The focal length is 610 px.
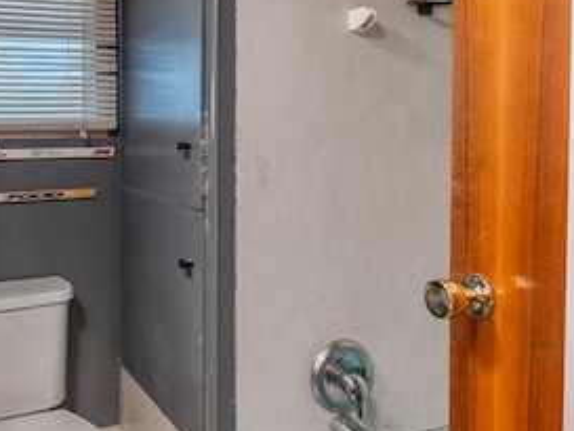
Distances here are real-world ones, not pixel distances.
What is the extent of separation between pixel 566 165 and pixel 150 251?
147 cm

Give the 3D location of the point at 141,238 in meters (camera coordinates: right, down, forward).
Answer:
(-0.49, 0.07, 2.00)

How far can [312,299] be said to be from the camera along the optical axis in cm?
166

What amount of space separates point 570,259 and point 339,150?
100 cm

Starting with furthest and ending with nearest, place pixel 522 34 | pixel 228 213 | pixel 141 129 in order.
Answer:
pixel 141 129 > pixel 228 213 > pixel 522 34

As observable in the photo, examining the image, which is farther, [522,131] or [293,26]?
[293,26]

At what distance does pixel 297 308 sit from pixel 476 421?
33.0 inches

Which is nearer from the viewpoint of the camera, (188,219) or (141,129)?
(188,219)

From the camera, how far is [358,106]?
165 cm

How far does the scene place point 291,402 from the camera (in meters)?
1.66

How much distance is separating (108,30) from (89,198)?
2.05 feet

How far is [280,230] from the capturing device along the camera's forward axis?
1.59 m

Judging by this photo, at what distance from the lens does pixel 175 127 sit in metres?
1.68

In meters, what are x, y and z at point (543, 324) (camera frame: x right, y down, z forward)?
(0.26, 0.11, 0.72)

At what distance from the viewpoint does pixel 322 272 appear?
1666 millimetres

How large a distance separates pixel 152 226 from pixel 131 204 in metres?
0.23

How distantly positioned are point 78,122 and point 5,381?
2.92 feet

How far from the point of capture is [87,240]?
2.16 metres

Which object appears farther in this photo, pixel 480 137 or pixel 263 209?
pixel 263 209

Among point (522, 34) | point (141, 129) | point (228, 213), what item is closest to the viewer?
point (522, 34)

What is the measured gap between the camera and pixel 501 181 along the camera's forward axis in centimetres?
75

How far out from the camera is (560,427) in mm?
717

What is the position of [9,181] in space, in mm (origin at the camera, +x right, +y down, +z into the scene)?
(-979, -118, 2007)
